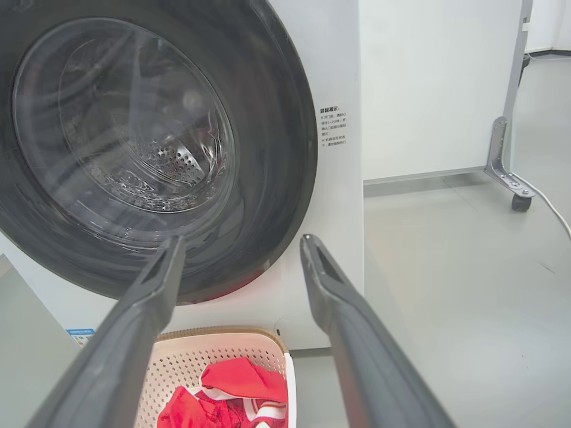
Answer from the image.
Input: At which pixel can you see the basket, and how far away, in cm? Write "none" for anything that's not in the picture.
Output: column 204, row 357, 48.0 centimeters
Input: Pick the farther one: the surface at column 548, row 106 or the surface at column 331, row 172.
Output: The surface at column 548, row 106
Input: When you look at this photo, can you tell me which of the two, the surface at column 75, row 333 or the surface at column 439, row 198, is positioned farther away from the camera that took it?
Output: The surface at column 439, row 198
